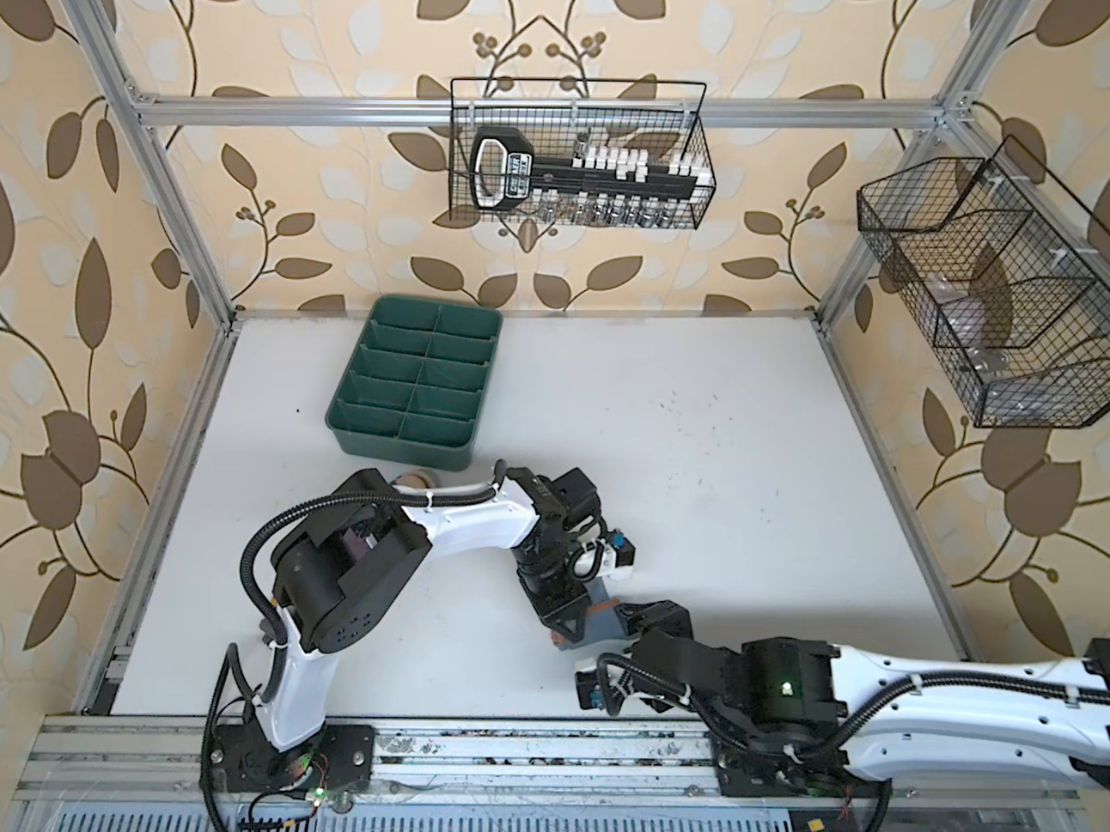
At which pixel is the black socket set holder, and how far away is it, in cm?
(595, 184), 84.7 cm
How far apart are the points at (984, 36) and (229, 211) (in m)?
1.14
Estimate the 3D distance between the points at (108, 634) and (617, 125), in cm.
103.7
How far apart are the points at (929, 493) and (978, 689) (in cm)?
60.5
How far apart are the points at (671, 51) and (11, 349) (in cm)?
91.8
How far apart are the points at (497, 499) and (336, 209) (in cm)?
67.2
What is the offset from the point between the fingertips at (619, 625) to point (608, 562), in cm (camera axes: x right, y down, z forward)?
-1.2, -7.6, 0.7
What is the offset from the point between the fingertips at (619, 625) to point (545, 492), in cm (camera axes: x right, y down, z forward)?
-10.1, -18.1, -8.7
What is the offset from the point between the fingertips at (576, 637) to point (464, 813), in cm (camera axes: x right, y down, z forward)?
-14.4, 15.4, -11.3
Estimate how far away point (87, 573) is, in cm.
86.3
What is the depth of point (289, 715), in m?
0.60
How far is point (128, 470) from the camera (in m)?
0.97
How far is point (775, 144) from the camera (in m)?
0.99
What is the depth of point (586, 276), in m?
1.19
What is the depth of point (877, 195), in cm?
86.3
